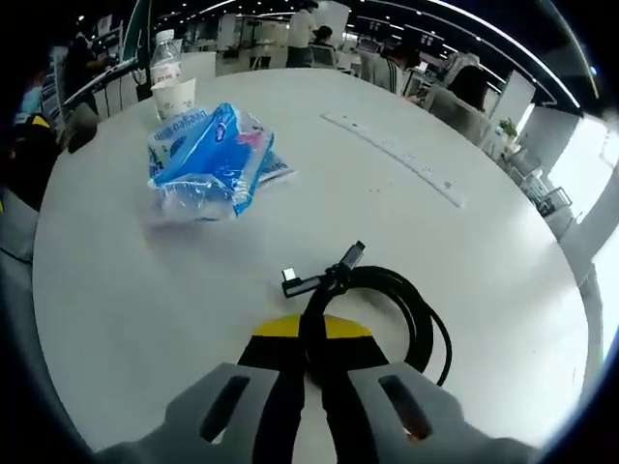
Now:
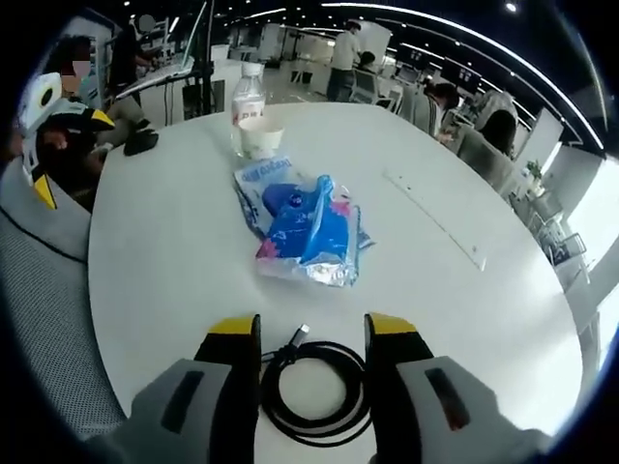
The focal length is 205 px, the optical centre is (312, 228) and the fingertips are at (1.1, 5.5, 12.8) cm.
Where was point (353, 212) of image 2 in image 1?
[264, 141]
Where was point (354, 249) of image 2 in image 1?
[253, 175]
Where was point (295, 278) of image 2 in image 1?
[181, 219]
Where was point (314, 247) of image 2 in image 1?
[183, 170]
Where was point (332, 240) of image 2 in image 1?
[224, 168]
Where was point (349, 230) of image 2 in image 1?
[251, 157]
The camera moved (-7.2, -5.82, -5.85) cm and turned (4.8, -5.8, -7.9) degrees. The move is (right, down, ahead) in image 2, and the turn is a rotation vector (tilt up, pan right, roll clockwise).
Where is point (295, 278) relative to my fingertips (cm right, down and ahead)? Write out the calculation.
Same point in image 1: (181, 219)
Lens distortion: too large to triangulate
Estimated depth ≈ 18.9 cm
Right of the camera ≈ -1.6 cm
Down from the camera ≈ 4.8 cm
From the fingertips = (right, down, depth) - fingertips = (-1.6, 4.8, 18.9) - (1.1, 5.5, 12.8) = (-2.7, -0.7, 6.1) cm
If I closed now, would that point be between the fingertips? no
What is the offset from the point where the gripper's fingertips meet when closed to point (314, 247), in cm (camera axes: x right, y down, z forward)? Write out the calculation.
Same point in image 1: (183, 170)
Lens distortion: too large to triangulate
Estimated depth ≈ 18.9 cm
Right of the camera = (x - centre x) * depth / focal length = (314 - 312) * 18.9 / 205 = 0.2 cm
Down from the camera = (y - centre y) * depth / focal length = (247 - 228) * 18.9 / 205 = 1.8 cm
From the fingertips = (right, down, depth) - fingertips = (0.2, 1.8, 18.9) - (1.1, 5.5, 12.8) = (-0.9, -3.7, 6.1) cm
If I closed now, would that point be between the fingertips? no
